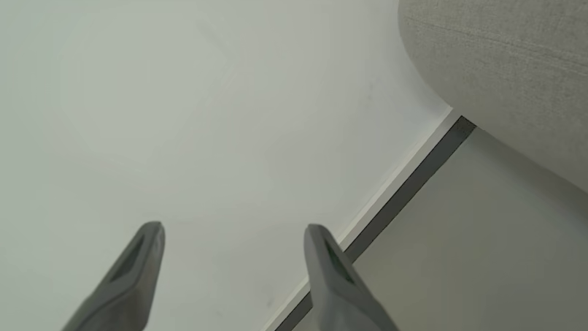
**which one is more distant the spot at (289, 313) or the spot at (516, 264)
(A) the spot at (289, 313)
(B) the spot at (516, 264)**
(A) the spot at (289, 313)

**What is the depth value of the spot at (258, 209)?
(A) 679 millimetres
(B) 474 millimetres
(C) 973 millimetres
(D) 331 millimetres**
(A) 679 millimetres

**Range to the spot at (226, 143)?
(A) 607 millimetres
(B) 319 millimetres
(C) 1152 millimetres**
(A) 607 millimetres

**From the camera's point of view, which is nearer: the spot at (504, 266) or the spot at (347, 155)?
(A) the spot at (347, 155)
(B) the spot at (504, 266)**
(B) the spot at (504, 266)

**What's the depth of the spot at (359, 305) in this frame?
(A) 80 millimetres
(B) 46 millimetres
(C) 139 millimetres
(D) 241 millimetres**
(A) 80 millimetres

